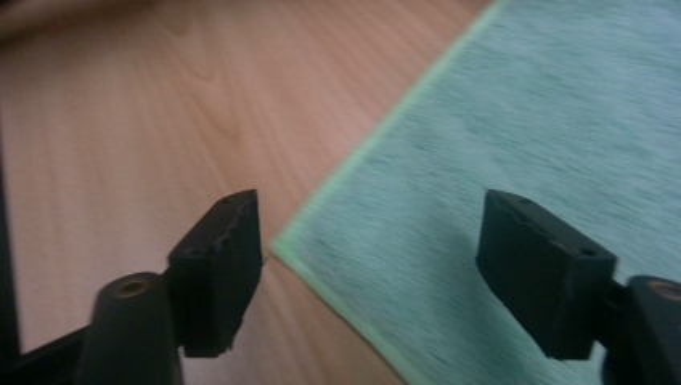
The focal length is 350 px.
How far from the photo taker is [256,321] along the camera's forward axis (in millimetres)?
119

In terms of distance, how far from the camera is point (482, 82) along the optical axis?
0.152m

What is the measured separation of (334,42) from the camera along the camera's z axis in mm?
172

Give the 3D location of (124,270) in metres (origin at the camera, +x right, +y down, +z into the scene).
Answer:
(-0.082, 0.029, 0.132)

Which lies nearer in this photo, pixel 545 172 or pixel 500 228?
pixel 500 228

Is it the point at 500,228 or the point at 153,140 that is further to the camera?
the point at 153,140

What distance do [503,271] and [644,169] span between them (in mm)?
88

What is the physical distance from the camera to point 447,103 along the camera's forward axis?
150 mm

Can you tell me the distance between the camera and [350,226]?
130 millimetres

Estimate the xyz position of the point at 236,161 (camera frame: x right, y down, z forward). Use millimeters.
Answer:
(-43, -14, 148)

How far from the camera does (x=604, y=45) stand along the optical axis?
15.4 cm

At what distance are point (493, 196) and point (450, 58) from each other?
0.307 feet

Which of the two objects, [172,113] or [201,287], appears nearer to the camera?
[201,287]

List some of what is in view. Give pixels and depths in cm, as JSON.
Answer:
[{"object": "cloth", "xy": [521, 137], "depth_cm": 13.9}]

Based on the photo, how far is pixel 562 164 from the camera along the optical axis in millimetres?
132

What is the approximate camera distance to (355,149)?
0.474 ft

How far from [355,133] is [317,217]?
0.040 meters

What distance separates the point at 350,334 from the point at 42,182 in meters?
0.150
